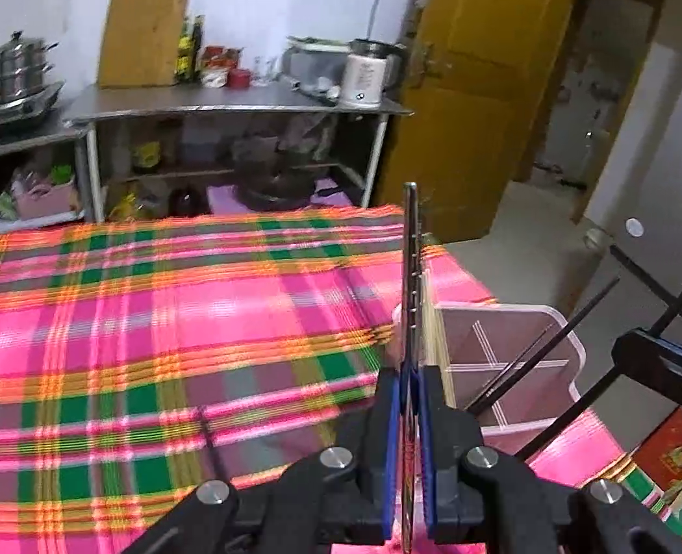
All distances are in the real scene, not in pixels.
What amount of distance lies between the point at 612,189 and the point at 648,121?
0.617 metres

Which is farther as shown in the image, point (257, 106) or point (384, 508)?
point (257, 106)

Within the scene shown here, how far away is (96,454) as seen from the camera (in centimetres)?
27.9

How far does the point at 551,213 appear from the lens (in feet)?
9.110

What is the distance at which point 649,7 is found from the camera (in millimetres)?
1830

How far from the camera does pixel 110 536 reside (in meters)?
0.226

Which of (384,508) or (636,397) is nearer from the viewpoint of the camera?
(384,508)

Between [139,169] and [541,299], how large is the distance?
1.893 m

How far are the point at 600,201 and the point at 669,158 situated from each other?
2097 millimetres

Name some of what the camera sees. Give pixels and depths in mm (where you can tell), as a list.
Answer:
- steel shelf (230, 108): 1096 mm
- plaid tablecloth (152, 349): 379 mm
- thin metal chopstick (410, 271)
- dark stick (207, 436): 321 mm
- leaning black chopstick (548, 347): 242 mm
- yellow door (477, 43): 1387 mm

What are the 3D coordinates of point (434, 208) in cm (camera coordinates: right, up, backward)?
(44.3, 32.9, -186.8)

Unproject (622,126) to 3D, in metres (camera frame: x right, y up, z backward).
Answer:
(1.984, 1.112, -2.208)

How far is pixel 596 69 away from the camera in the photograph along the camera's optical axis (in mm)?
2821

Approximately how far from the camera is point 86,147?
3.179ft

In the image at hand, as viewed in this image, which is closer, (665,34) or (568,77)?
(665,34)

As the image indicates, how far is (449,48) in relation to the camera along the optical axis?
1361 millimetres

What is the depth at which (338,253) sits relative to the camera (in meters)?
0.583

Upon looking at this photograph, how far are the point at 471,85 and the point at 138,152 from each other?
137.5cm
